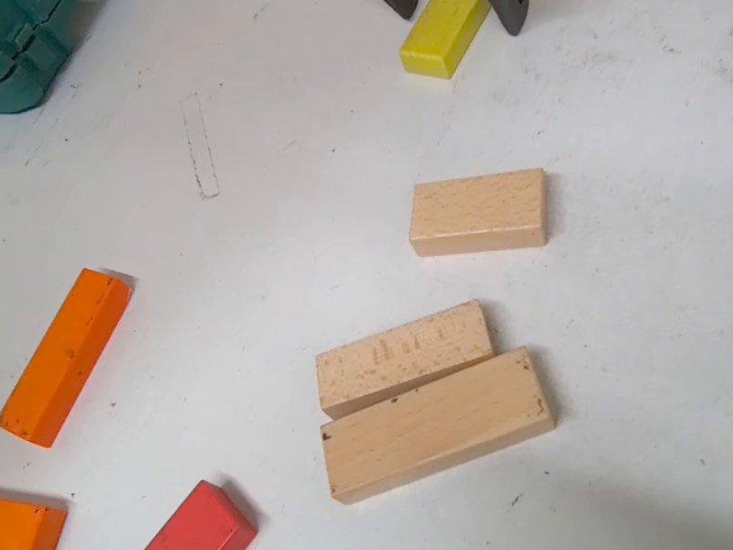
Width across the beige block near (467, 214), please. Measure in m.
I'd put it at 0.032 m.
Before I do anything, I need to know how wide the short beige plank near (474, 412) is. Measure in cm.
Probably around 3.2 cm.
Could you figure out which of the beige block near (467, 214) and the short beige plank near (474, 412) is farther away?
The beige block is further.
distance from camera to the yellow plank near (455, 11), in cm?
Depth: 33.8 cm.
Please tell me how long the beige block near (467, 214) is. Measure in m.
close to 0.060 m
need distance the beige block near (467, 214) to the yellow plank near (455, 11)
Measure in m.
Around 0.130 m.
